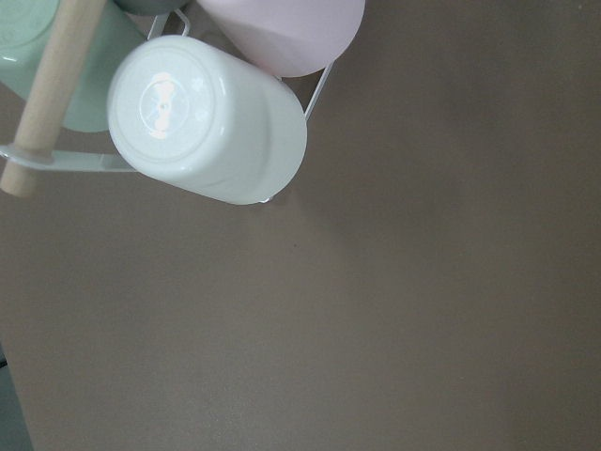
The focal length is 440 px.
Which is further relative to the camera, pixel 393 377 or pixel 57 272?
pixel 57 272

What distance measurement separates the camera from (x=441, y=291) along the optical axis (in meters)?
0.33

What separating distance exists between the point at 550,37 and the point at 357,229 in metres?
0.18

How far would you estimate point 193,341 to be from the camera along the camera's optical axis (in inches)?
14.24

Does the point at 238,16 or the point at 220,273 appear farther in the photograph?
the point at 220,273

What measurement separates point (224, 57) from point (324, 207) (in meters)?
0.17

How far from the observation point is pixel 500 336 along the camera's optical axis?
1.062 ft

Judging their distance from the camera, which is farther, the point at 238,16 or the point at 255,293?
the point at 255,293

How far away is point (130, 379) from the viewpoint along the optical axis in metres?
0.38

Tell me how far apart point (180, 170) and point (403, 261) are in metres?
0.20

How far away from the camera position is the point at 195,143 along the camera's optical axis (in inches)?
6.59

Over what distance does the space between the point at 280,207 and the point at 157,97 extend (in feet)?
0.57

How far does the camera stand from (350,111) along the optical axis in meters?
0.32

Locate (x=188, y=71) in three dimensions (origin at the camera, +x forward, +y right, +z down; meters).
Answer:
(0.166, -0.043, -0.059)

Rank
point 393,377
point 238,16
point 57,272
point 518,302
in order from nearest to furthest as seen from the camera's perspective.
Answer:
1. point 238,16
2. point 518,302
3. point 393,377
4. point 57,272

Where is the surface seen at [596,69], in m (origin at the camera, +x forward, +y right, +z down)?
(0.290, 0.197, -0.106)

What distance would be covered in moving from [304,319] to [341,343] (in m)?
0.03

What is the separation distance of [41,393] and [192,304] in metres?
0.17

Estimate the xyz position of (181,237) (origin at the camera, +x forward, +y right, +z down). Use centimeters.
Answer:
(35.1, -9.6, 0.7)

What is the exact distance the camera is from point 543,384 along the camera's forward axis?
1.061 feet

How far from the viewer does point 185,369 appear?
36.6cm

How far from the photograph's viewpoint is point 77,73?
6.67 inches

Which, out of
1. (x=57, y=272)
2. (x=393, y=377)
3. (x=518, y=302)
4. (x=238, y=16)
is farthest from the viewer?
(x=57, y=272)
